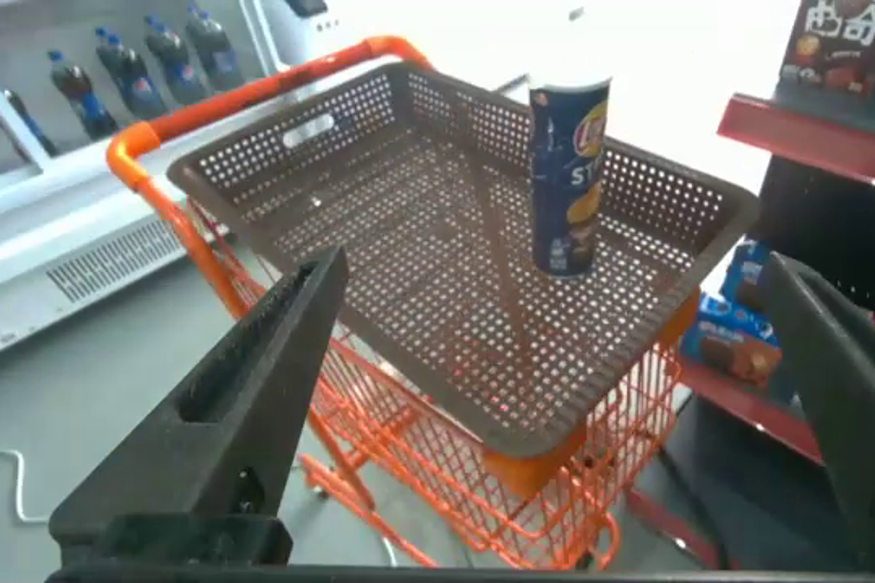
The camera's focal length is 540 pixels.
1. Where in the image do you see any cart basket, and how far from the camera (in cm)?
<381, 227>, 62.0 cm
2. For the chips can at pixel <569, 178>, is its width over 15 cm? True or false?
false
